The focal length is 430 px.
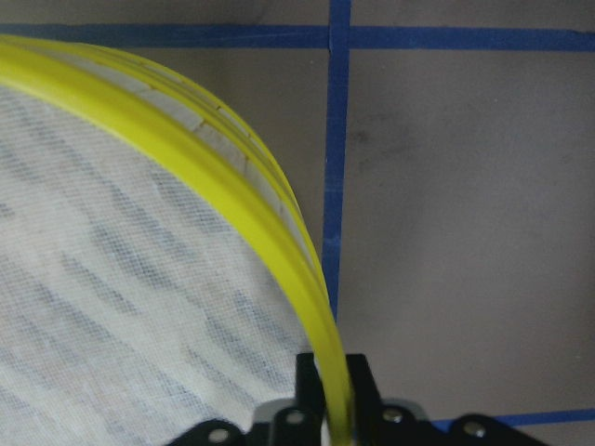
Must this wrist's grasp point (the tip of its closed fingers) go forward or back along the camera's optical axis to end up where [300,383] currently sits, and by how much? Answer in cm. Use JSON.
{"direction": "back", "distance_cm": 2.5}

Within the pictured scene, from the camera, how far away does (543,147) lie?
22.9cm

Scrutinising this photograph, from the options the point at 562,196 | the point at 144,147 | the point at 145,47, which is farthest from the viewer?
the point at 562,196

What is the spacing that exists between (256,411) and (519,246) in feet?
0.58

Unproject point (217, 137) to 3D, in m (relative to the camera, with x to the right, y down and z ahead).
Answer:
(-0.023, -0.022, 0.117)

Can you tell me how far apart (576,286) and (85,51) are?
281 millimetres

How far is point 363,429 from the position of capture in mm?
113

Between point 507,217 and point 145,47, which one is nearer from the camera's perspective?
point 145,47

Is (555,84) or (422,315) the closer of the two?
(555,84)

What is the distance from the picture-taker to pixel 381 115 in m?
0.22

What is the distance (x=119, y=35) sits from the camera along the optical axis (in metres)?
0.19

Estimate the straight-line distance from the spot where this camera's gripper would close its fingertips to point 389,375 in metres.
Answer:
0.12

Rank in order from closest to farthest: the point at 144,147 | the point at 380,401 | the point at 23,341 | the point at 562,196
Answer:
1. the point at 144,147
2. the point at 380,401
3. the point at 23,341
4. the point at 562,196

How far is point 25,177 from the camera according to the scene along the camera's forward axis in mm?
127

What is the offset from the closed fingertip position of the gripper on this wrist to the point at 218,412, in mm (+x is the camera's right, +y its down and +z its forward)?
(-42, 12, 0)

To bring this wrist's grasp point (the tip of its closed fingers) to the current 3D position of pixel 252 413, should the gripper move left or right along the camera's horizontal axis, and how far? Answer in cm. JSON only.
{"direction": "left", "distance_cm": 3.0}

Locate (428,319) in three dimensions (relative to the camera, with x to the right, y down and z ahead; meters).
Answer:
(0.075, 0.060, 0.259)

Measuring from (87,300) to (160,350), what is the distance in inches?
1.17

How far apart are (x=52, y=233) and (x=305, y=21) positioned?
140 millimetres

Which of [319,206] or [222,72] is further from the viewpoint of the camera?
[319,206]

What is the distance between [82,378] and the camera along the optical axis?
0.15 m

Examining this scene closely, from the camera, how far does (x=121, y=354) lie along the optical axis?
0.15 metres

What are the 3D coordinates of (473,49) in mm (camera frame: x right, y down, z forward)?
(83, -83, 209)

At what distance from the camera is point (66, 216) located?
0.13 m

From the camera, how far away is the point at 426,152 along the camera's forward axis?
0.22 meters

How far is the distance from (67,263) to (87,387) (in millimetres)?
48

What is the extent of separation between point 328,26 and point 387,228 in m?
0.11
